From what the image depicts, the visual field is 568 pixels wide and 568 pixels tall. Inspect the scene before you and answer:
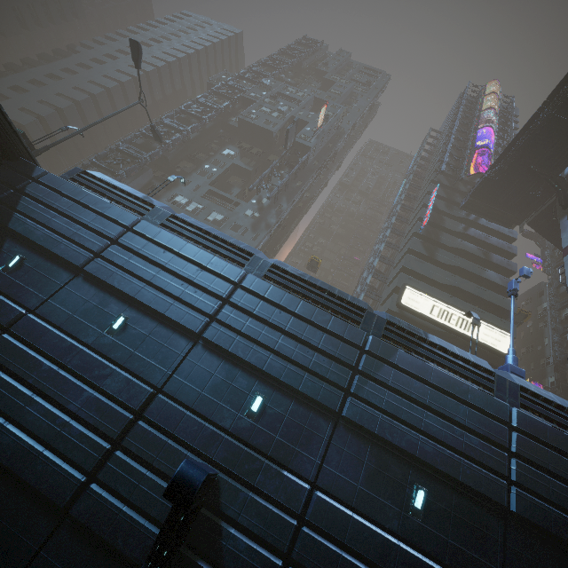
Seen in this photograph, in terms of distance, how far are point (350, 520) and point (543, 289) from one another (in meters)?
50.9

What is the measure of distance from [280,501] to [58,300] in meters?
11.0

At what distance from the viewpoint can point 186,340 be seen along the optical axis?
36.3 ft

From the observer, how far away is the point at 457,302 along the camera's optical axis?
28.4m

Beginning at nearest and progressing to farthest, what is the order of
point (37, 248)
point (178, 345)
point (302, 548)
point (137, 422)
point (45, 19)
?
point (302, 548)
point (137, 422)
point (178, 345)
point (37, 248)
point (45, 19)

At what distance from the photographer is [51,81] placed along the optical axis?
150ft

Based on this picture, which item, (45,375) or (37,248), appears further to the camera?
(37,248)

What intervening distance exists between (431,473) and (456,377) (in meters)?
4.07

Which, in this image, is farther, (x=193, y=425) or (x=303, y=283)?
(x=303, y=283)

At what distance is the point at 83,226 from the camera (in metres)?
13.4

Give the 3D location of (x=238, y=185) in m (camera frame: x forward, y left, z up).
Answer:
(40.38, 6.50, 14.07)

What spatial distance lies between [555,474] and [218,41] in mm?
85079

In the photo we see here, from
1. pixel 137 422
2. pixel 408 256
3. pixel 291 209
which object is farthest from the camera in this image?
pixel 291 209

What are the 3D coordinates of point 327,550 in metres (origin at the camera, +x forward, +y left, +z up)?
(8.04, -1.22, -7.55)

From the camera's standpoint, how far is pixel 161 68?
5403cm

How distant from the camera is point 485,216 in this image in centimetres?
3431

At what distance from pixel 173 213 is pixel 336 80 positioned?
191 ft

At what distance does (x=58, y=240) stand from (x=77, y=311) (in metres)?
3.78

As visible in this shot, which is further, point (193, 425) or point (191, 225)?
point (191, 225)

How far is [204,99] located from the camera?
4391cm

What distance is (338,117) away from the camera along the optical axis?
46062 mm

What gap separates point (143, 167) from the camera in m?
35.1

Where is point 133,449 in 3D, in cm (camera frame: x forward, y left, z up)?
(875, 463, -510)
